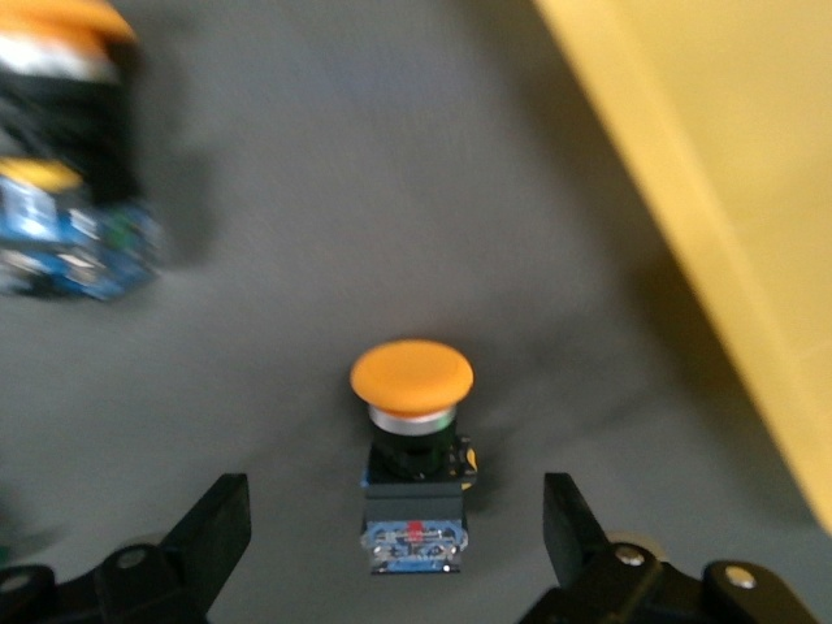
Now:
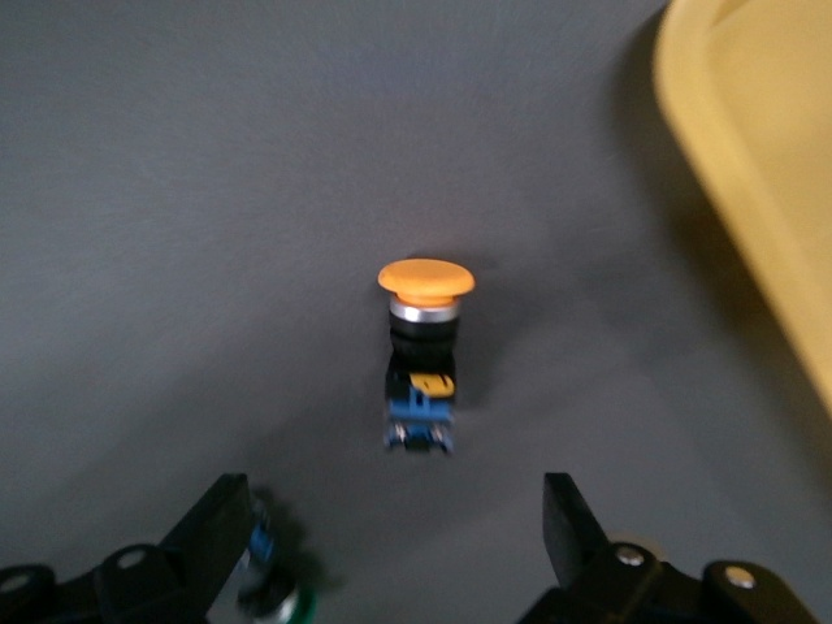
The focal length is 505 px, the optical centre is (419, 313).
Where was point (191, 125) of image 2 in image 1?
out of view
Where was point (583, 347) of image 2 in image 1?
[339, 172]
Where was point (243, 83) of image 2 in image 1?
out of view
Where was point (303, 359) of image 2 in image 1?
out of view
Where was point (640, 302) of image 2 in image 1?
[411, 101]
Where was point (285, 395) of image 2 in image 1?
out of view
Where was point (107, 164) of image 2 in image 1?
out of view
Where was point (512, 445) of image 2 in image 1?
[260, 323]
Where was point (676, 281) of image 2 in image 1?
[459, 69]
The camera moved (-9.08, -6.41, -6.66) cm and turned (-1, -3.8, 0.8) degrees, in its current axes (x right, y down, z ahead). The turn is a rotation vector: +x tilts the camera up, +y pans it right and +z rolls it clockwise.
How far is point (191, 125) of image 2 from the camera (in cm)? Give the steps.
In image 1: out of view, so can't triangulate
Estimated depth ≈ 20.3 cm
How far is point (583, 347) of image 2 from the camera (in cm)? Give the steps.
In image 1: (339, 172)
Lens distortion: small
Without the rotation = (339, 172) rotated by (1, 3.8, -0.8) degrees = (371, 165)
Shift in x = 371 − 583 = -212 px
Pixels from centre = 371 − 419 = -48 px
Depth = (focal length × move right − pixels from centre × move ahead) ÷ shift = (505 × (-9.08) − (-48) × (-6.66)) ÷ (-212) = (-4585.4 − 319.68) ÷ (-212) = -4905.08 ÷ (-212) = 23.1 cm
